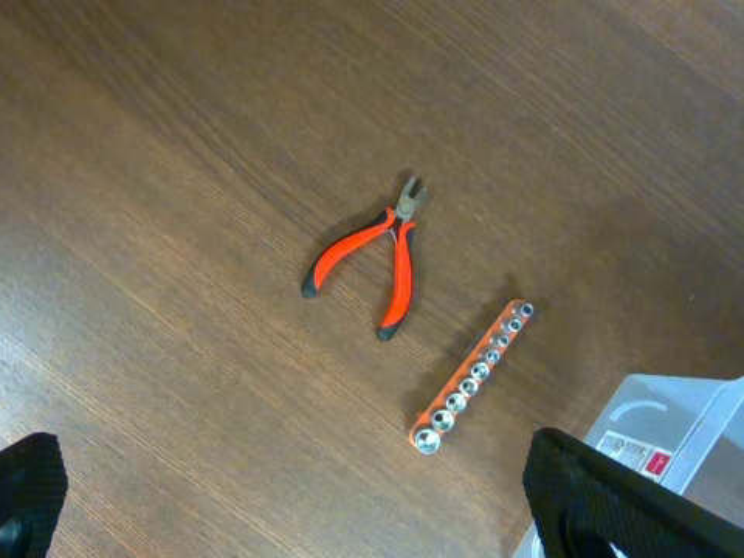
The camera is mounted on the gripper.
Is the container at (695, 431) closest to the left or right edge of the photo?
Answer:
right
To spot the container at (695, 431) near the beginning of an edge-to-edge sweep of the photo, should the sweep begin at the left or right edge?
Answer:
right
